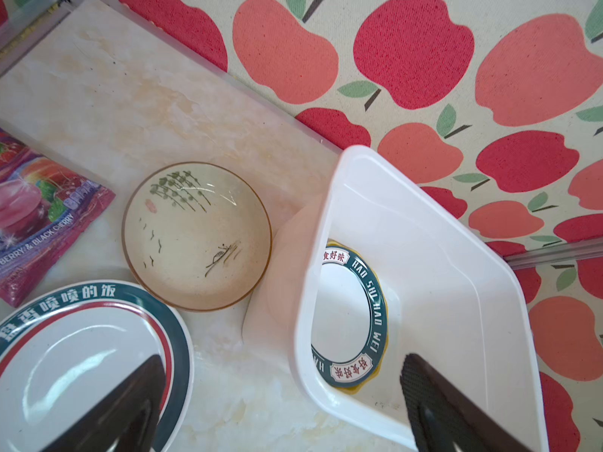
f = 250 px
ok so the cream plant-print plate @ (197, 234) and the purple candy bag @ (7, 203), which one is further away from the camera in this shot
The cream plant-print plate
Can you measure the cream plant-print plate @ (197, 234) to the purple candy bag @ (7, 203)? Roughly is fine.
17 cm
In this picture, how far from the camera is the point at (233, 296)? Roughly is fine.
31 cm
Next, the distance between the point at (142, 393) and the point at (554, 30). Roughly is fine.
57 cm
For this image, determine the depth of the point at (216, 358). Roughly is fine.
30 cm
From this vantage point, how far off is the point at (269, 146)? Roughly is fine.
44 cm
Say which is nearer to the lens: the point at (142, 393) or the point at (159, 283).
The point at (142, 393)
